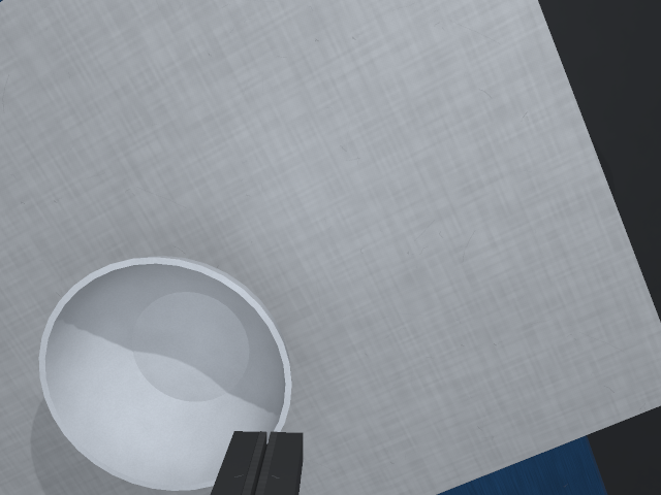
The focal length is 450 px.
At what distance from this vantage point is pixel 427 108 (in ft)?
0.72

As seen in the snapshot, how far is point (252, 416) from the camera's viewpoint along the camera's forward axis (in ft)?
0.78

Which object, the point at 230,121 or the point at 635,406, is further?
the point at 635,406

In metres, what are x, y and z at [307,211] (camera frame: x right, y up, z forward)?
(-0.012, 0.018, 0.231)

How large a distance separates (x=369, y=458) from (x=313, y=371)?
0.208ft

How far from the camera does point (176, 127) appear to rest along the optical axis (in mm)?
224

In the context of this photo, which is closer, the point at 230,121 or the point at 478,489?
the point at 230,121

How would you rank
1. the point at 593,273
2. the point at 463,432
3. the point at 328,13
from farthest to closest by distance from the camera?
the point at 463,432
the point at 593,273
the point at 328,13

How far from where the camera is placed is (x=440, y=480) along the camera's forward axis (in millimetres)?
262

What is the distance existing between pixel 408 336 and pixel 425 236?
56 mm

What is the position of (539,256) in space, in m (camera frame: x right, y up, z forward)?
(0.109, -0.005, 0.232)

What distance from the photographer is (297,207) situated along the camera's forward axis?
0.23m

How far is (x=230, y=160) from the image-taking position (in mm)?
227

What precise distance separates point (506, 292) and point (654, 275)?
1.01m

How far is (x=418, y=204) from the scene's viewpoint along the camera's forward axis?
0.23 metres

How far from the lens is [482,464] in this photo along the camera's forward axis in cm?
25.9

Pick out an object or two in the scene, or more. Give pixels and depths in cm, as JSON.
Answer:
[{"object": "bowl", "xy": [162, 369], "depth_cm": 24.8}]

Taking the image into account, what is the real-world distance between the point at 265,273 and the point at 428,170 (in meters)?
0.10
